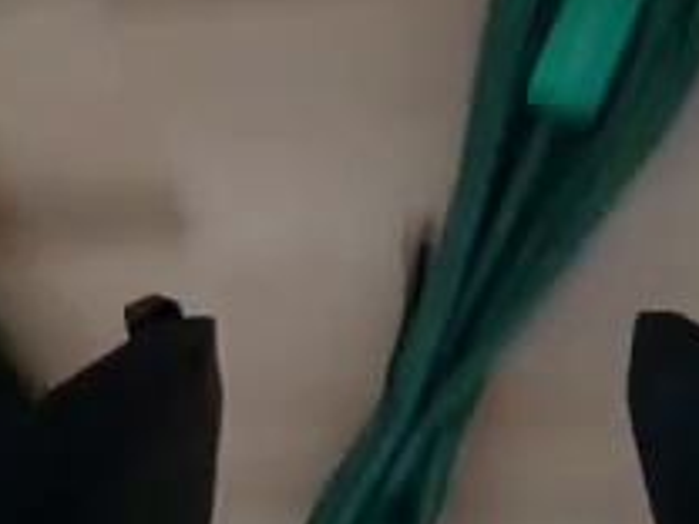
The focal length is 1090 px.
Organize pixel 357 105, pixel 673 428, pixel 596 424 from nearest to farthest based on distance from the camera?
pixel 673 428
pixel 357 105
pixel 596 424

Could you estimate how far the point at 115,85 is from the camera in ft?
0.537

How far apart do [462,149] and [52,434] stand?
0.078 m

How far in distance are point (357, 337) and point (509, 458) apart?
34 mm

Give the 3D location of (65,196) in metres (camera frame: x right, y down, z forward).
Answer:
(-0.048, -0.011, 0.183)

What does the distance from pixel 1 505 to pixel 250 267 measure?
0.374 ft

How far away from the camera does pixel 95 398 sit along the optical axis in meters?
0.083

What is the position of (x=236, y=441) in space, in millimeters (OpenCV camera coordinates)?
(-22, 34, 212)

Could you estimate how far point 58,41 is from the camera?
0.531 feet

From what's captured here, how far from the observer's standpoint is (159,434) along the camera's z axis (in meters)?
0.080

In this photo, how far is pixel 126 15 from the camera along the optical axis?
154 millimetres

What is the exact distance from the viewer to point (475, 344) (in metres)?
0.158

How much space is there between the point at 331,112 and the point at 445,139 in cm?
1.7

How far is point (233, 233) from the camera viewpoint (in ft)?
0.578

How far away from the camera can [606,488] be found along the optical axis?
0.614 feet

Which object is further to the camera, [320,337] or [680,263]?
[320,337]

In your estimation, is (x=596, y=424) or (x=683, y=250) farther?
(x=596, y=424)
